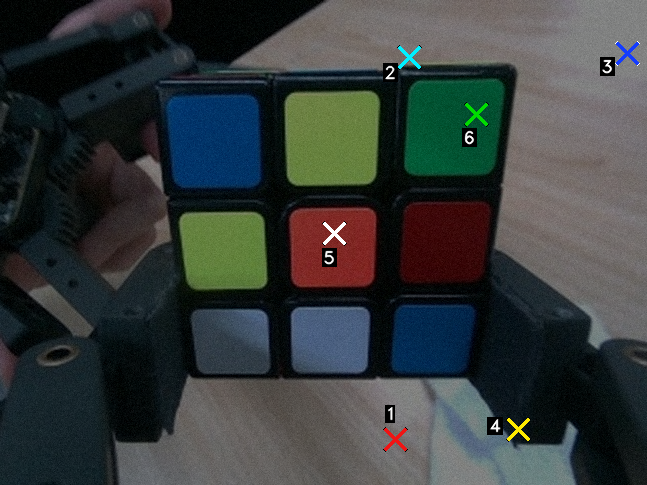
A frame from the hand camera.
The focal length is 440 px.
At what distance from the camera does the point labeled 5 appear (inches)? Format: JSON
{"value_in": 3.1}
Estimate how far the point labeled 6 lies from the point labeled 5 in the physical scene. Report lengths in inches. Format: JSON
{"value_in": 1.2}
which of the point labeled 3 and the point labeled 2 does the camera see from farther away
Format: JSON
{"value": "point labeled 2"}
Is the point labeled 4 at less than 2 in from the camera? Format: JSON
{"value": false}
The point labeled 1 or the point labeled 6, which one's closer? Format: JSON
{"value": "point labeled 6"}
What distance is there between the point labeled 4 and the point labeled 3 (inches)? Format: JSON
{"value_in": 13.7}
